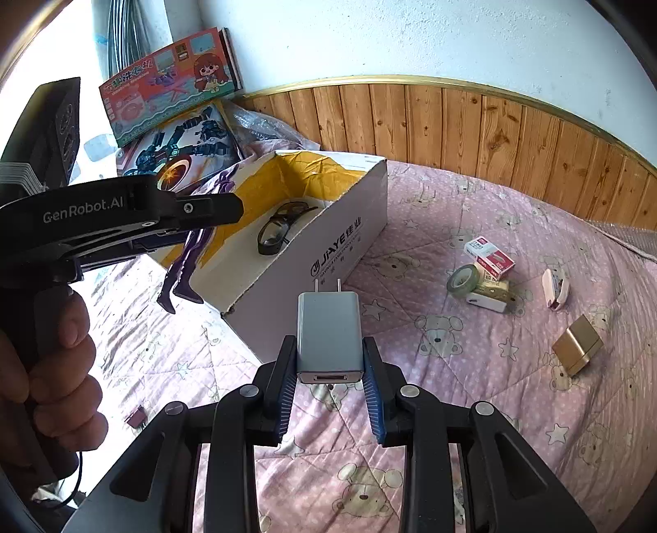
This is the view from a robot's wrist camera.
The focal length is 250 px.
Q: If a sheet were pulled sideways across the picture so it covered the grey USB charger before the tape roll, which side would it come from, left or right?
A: left
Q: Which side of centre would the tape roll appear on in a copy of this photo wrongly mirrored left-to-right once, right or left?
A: left
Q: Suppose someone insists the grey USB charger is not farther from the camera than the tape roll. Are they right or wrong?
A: right
